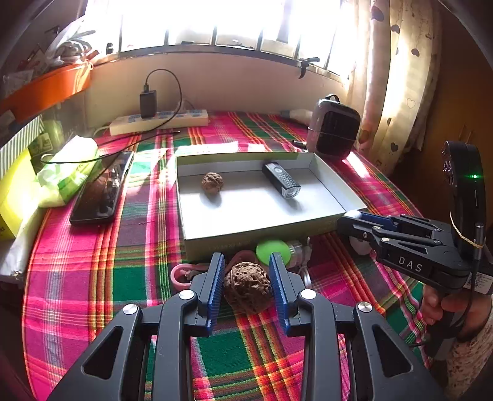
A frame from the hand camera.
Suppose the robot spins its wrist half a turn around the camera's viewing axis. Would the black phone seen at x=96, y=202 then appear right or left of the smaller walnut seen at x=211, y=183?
Right
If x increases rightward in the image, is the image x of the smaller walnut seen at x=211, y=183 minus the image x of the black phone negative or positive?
Positive
